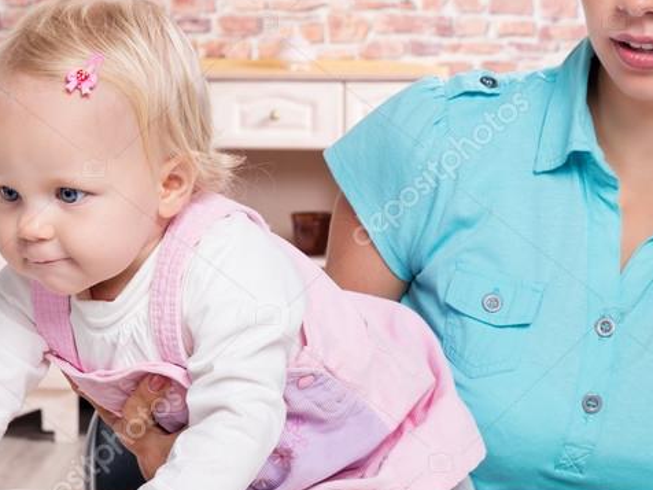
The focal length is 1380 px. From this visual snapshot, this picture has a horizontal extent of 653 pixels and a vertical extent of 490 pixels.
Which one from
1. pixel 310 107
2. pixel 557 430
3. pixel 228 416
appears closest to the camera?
pixel 228 416

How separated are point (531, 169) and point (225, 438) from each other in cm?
55

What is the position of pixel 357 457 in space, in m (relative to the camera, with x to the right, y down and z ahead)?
(0.03, 0.20, 1.27)

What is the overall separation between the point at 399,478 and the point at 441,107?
19.1 inches

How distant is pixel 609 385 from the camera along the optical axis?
1410 millimetres

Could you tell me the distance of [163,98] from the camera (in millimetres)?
1256

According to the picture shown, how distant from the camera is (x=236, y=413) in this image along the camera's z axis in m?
1.12

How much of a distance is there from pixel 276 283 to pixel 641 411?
1.41 ft

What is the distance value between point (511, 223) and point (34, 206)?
0.55m

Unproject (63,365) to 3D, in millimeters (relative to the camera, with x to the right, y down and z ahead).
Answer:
(-238, 110, 1258)

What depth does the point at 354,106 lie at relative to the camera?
12.0 feet

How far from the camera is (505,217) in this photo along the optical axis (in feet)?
4.89

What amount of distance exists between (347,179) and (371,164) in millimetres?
31

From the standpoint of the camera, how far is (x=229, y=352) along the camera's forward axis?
1.15 meters

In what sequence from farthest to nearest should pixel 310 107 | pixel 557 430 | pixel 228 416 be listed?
pixel 310 107, pixel 557 430, pixel 228 416

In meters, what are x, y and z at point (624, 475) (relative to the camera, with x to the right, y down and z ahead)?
(0.31, 0.24, 1.40)

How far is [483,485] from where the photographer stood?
1.46 meters

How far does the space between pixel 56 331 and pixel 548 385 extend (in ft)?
1.65

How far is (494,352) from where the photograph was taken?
145 cm

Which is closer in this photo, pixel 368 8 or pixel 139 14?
pixel 139 14

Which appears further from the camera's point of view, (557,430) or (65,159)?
(557,430)

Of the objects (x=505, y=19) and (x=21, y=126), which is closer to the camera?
(x=21, y=126)

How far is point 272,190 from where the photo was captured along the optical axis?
13.2ft
